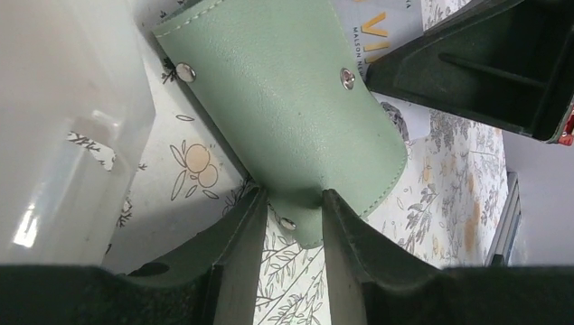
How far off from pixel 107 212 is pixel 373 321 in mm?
83

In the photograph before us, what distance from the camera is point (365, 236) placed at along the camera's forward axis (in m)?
0.095

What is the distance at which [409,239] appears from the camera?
10.74 inches

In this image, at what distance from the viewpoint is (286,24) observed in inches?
5.05

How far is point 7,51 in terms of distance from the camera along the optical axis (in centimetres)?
9.0

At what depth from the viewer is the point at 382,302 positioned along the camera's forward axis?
4.5 cm

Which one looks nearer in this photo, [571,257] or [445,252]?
[445,252]

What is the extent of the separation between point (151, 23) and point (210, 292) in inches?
3.52

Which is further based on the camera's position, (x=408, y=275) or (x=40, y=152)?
(x=40, y=152)

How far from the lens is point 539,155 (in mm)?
607

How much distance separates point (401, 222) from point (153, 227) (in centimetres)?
18.7

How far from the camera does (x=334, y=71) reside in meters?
0.143

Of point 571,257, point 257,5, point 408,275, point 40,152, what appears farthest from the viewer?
point 571,257

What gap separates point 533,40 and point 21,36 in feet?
0.646

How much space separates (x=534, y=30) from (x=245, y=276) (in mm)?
170

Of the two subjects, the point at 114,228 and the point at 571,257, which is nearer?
the point at 114,228

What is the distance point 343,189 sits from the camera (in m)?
0.149

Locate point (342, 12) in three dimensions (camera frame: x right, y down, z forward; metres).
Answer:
(0.024, -0.066, 0.167)

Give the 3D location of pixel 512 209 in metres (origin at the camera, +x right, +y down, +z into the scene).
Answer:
(0.353, 0.074, 0.597)

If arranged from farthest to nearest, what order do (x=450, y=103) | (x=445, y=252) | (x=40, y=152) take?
(x=445, y=252) > (x=450, y=103) > (x=40, y=152)

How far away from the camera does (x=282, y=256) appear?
165 millimetres

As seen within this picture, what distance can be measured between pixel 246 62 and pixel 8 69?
0.061m

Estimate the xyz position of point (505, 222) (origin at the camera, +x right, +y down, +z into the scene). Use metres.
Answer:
(0.316, 0.087, 0.551)
